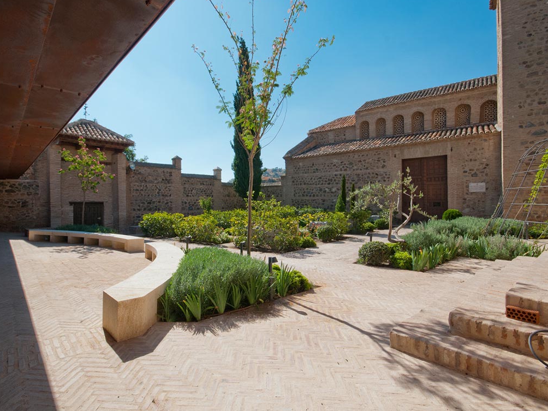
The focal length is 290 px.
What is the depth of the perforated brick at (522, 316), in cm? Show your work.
Endpoints: (505, 311), (539, 318)
Physical span: about 37.2 cm
Span in pixels = sqrt((539 - 505)^2 + (318 - 311)^2) = 35 px
Depth = focal length * physical span / span in pixels = 290 * 37.2 / 35 = 308.2 cm
